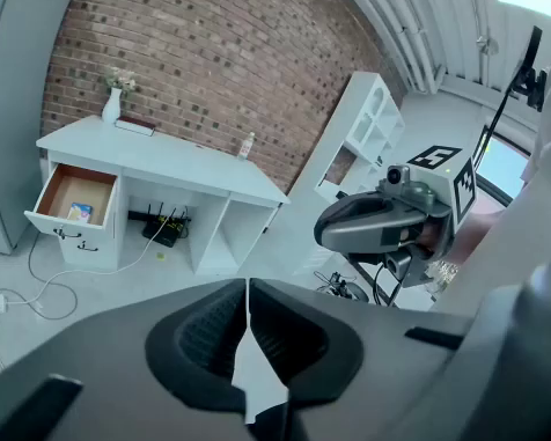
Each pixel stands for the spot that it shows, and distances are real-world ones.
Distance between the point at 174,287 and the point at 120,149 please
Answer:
Approx. 0.91m
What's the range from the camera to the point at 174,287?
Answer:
Approx. 1.04m
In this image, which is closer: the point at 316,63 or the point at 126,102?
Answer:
The point at 126,102
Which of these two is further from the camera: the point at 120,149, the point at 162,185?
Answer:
The point at 162,185
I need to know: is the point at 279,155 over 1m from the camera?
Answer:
Yes
